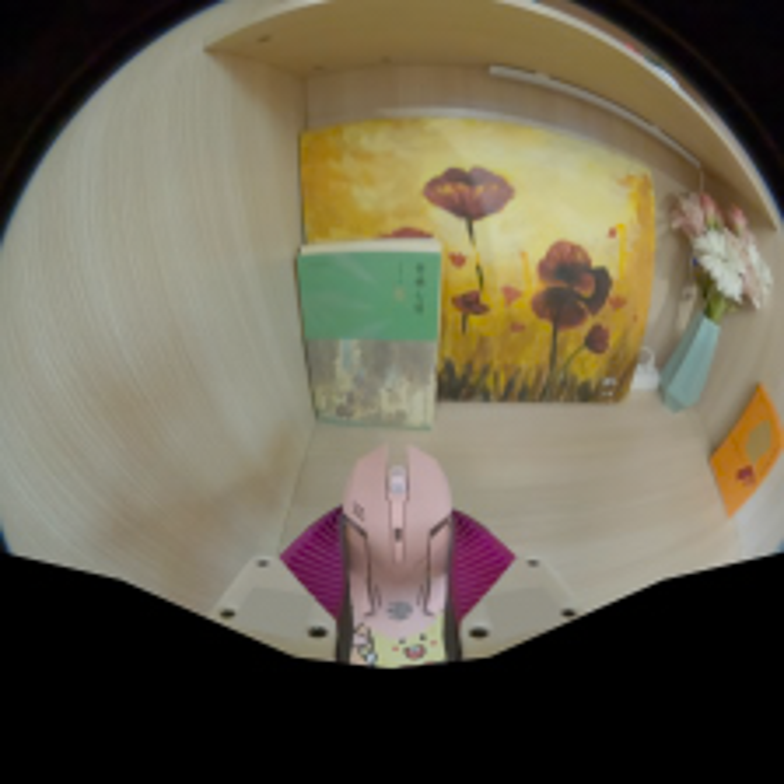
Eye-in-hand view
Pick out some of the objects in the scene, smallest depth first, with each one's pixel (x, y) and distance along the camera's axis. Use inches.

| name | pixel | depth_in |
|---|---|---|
| yellow poppy painting | [547, 239] | 12.2 |
| green book | [369, 309] | 13.7 |

